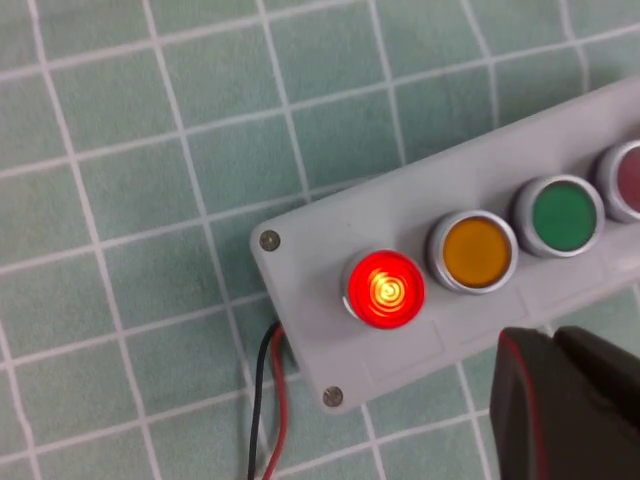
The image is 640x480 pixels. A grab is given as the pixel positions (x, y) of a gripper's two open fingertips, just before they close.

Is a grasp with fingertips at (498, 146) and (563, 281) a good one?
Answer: Yes

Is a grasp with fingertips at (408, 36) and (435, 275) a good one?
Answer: No

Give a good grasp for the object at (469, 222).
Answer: [[486, 142], [527, 307]]

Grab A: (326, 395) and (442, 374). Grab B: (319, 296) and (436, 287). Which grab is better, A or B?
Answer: B

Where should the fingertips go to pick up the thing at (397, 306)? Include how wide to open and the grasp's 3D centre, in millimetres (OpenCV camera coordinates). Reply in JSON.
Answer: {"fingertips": [[364, 358], [391, 218]], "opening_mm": 48, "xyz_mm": [22, 14, 203]}

